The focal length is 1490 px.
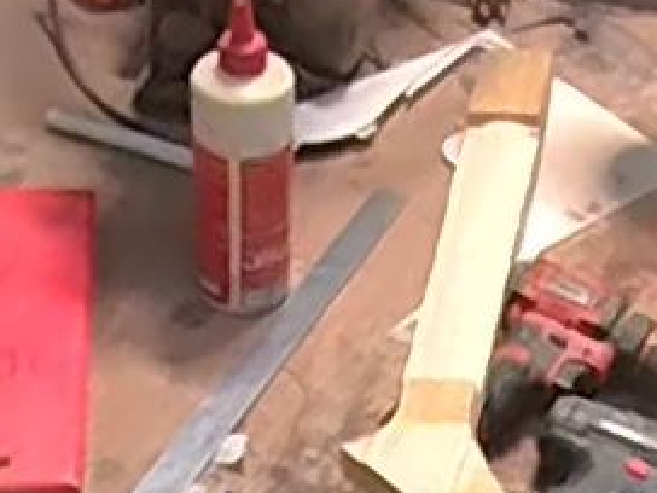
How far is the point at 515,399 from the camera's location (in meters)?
0.930

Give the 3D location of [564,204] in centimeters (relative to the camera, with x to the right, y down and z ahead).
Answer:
(18.2, -3.3, 114.1)

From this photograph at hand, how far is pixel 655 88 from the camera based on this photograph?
4.159 ft

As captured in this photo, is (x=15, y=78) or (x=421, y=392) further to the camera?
(x=15, y=78)

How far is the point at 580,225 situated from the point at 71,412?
0.416 metres

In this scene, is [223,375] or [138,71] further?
[138,71]

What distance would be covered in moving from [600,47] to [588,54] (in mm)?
16

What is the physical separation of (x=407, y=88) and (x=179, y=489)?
1.531 ft

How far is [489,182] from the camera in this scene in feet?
3.647

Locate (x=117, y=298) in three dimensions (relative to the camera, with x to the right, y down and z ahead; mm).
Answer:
(-145, 36, 1042)

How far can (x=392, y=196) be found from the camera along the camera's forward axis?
113.8 centimetres

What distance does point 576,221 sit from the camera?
1.132 metres

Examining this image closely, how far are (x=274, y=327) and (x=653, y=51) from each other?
1.575 ft

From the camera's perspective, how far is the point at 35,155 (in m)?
1.171

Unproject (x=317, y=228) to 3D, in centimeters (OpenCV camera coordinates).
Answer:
(-0.8, -1.4, 112.4)

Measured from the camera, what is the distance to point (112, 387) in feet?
3.201

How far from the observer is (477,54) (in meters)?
1.273

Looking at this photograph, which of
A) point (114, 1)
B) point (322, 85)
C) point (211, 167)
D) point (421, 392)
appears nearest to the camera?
point (421, 392)

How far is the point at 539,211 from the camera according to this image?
1.128 metres

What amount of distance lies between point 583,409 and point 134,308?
1.054 ft

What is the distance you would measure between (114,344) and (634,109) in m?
0.499

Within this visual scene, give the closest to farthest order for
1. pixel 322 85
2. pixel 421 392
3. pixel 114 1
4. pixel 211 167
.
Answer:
pixel 421 392, pixel 211 167, pixel 322 85, pixel 114 1

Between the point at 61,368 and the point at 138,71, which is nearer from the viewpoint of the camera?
the point at 61,368
